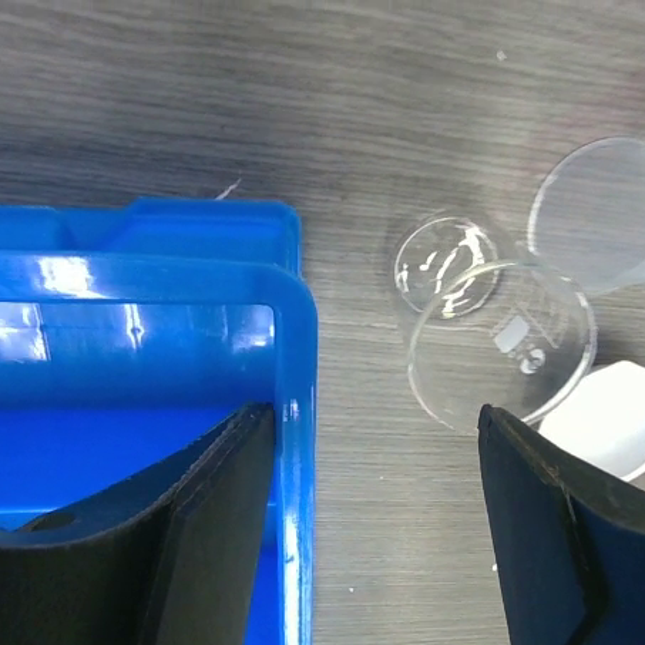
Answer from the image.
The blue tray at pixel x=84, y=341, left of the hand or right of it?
It's left for the blue tray at pixel x=84, y=341.
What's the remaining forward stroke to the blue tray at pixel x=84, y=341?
Estimated 56 mm.
